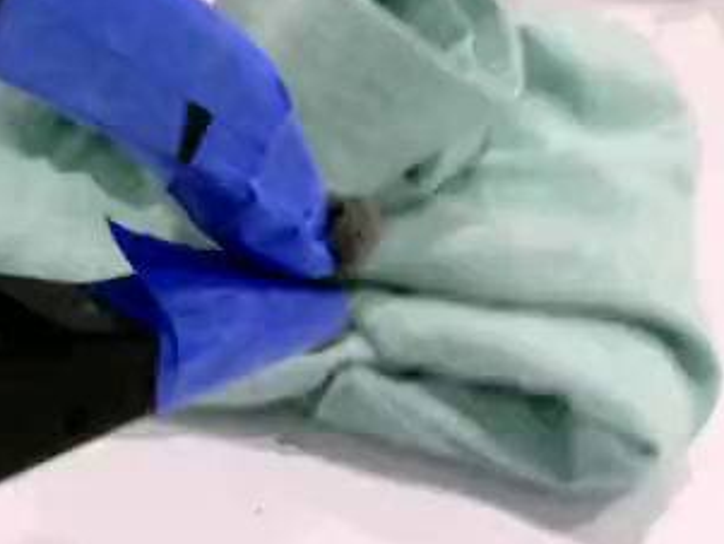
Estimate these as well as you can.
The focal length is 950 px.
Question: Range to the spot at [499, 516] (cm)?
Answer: 12.5 centimetres

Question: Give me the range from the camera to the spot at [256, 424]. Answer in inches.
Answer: 5.6 inches

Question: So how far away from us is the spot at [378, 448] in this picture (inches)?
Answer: 5.3 inches

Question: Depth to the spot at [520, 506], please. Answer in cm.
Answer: 12.5 centimetres

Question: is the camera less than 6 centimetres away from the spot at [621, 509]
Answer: no

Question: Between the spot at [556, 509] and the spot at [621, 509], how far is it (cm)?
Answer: 0.9 centimetres

